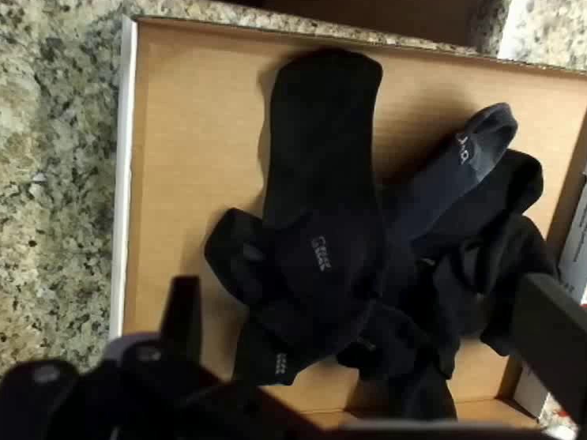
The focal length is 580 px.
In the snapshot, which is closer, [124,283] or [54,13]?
[54,13]

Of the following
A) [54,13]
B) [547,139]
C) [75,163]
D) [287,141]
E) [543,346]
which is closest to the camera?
[543,346]

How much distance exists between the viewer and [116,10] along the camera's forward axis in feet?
1.205

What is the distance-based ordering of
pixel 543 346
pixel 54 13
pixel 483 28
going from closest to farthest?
pixel 543 346
pixel 54 13
pixel 483 28

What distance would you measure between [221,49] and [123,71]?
0.074m

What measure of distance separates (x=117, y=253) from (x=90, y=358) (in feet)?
0.361

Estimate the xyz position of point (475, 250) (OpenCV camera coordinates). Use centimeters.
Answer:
(15.2, 2.6, 49.6)

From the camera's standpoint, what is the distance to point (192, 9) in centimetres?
38.1

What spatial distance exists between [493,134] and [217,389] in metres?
0.405

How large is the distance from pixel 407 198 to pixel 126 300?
0.224 metres

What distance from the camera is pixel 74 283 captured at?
41.4 cm

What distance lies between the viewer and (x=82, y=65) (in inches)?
14.57

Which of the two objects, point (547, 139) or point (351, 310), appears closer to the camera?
point (351, 310)

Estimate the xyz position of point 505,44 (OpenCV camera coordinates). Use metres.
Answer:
(0.162, -0.135, 0.465)

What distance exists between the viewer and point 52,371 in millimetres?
102

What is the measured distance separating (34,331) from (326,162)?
0.821 feet

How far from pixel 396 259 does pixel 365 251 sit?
5.8cm

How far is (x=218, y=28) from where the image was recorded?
0.379 metres

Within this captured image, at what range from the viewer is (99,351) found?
0.437m

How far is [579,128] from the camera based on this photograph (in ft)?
1.672

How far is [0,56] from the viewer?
35.3 cm

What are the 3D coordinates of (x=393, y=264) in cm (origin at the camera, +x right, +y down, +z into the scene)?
(7.9, 3.6, 47.2)
